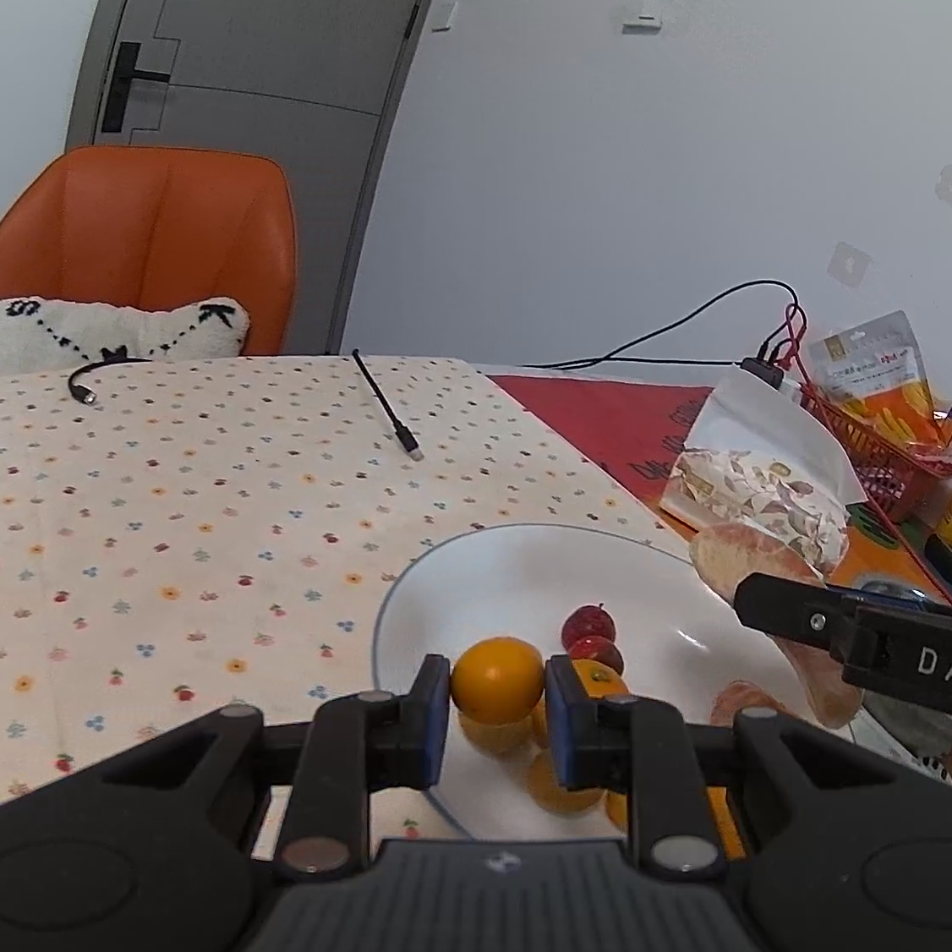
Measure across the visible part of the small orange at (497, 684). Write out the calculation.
Real size ≈ 2.2 cm
Opposite edges: (497, 637), (497, 724)
Size in pixels = 724 - 637 = 87 px
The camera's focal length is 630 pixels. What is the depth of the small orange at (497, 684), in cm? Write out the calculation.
Distance from the camera = focal length * real size / size in pixels = 630 * 2.2 / 87 = 15.9 cm
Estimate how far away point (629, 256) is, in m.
0.991
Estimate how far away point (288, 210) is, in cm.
71.9
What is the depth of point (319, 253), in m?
1.616
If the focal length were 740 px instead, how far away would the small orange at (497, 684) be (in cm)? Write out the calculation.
Distance from the camera = focal length * real size / size in pixels = 740 * 2.2 / 87 = 18.7 cm
